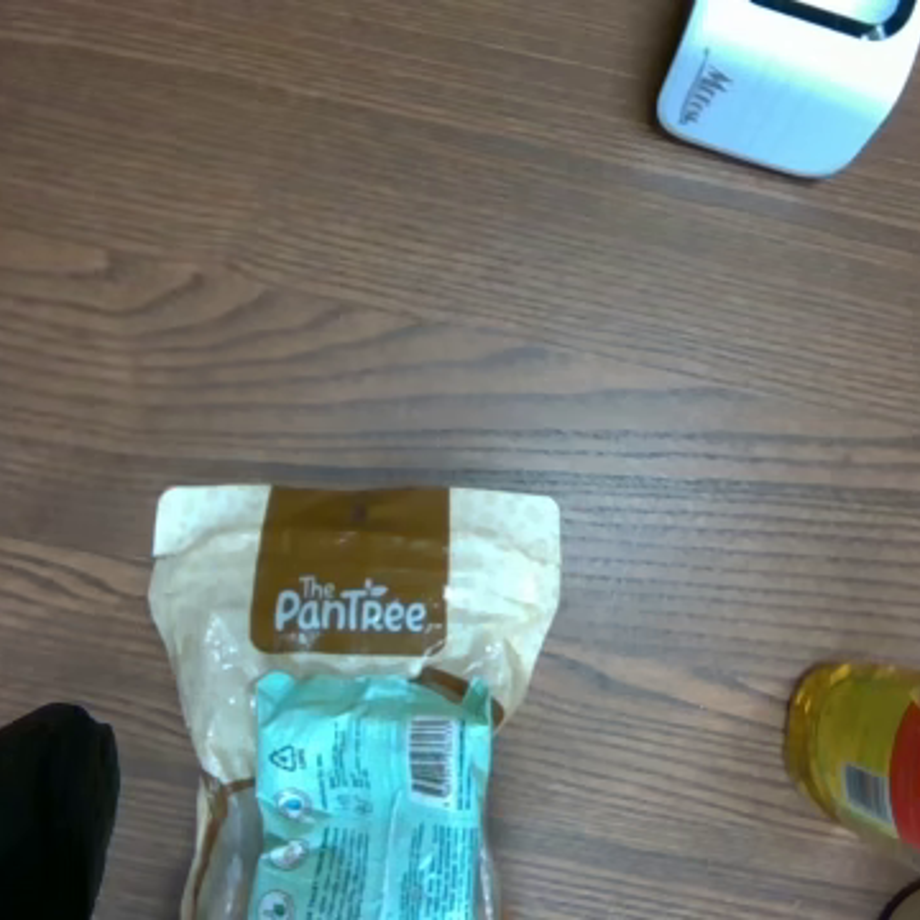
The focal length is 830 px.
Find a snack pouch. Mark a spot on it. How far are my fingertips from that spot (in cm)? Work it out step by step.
Where the fingertips would meet: at (497, 756), depth ≈ 9.5 cm
Snack pouch: at (353, 604), depth ≈ 29.6 cm
Forward = object depth − fingertip depth = 29.6 − 9.5 = 20.1 cm
Right of the fingertips ≈ -5.3 cm
Down from the fingertips ≈ 1.7 cm
Total distance = √(forward² + right² + down²) = √(20.1² + (-5.3)² + 1.7²) = 20.9 cm
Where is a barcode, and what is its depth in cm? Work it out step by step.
Pixel: (433, 737)
Opposite edges: (433, 719), (433, 798)
Apparent span = 798 − 719 = 79 px
Actual span ≈ 2.5 cm
Distance = focal length × actual span / apparent span = 830 × 2.5 / 79 = 26.3 cm
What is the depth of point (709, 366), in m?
0.362
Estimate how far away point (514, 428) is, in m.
0.350
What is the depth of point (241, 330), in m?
0.345
